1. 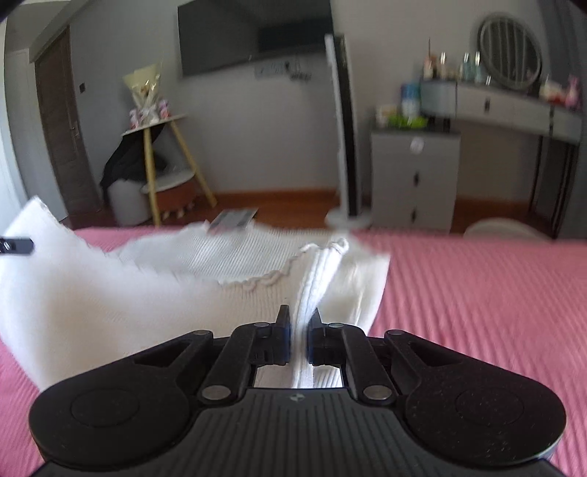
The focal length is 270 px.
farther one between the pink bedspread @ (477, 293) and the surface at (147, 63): the surface at (147, 63)
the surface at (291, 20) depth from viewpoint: 1.05 metres
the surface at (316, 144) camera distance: 1.51 metres
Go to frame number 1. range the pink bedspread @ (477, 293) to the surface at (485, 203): 1.48 metres
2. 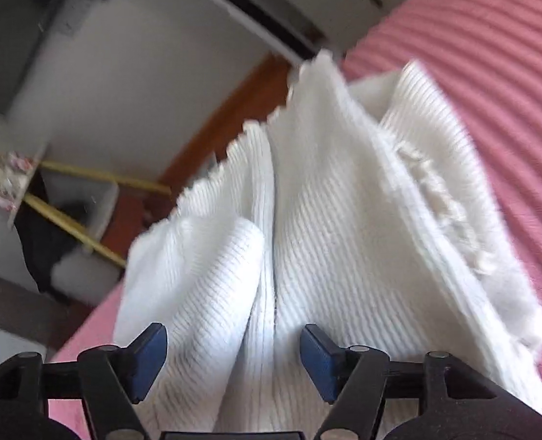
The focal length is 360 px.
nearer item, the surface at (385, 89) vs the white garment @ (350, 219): the white garment @ (350, 219)
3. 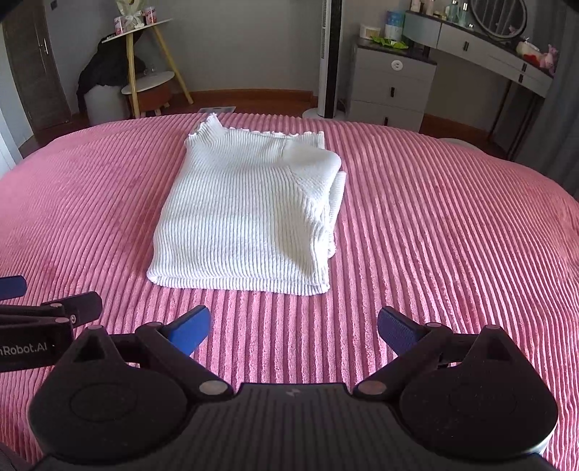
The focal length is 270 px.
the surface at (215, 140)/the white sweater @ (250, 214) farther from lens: the surface at (215, 140)
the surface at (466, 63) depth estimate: 1.08 metres
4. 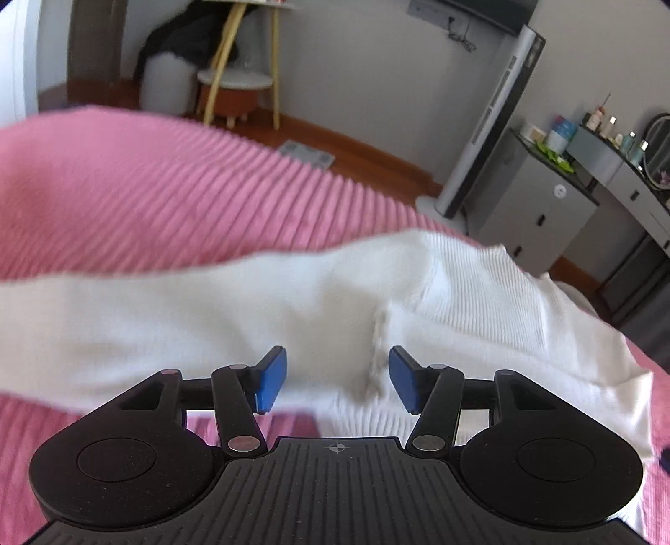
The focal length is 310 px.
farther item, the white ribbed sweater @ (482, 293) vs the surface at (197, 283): the white ribbed sweater @ (482, 293)
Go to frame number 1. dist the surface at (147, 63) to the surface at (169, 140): 0.63 metres
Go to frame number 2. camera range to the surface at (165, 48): 1.33 metres
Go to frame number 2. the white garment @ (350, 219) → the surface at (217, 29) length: 1.42 metres
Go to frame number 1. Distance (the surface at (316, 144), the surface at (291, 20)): 0.75 metres
